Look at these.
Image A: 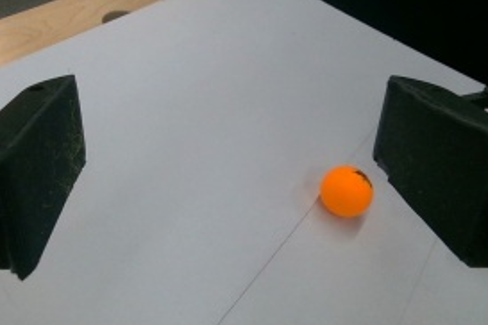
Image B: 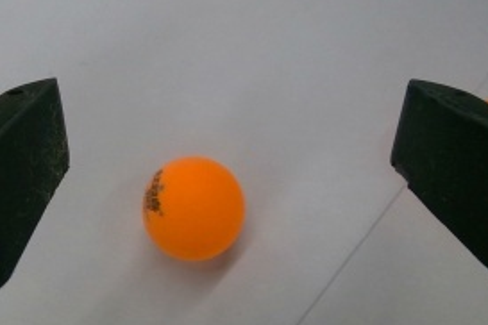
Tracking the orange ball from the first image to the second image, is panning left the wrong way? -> No
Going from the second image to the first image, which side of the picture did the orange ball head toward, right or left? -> Right
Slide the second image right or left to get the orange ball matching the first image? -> Right
